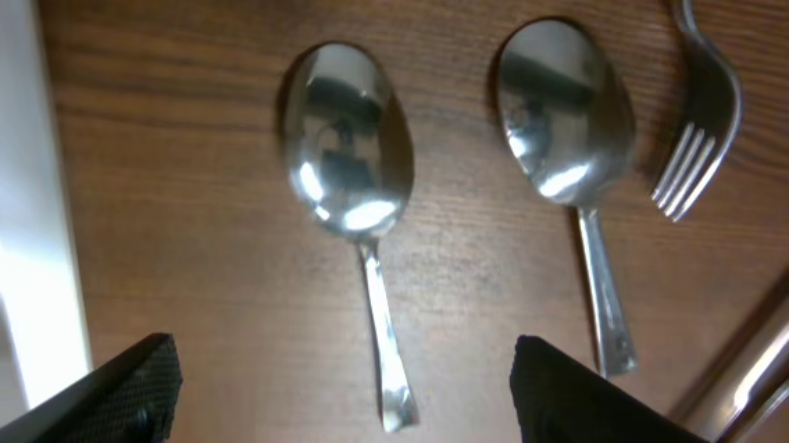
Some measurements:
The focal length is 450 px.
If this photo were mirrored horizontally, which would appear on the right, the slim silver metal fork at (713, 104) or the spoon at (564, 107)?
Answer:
the spoon
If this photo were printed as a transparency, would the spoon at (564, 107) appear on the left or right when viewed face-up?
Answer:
right
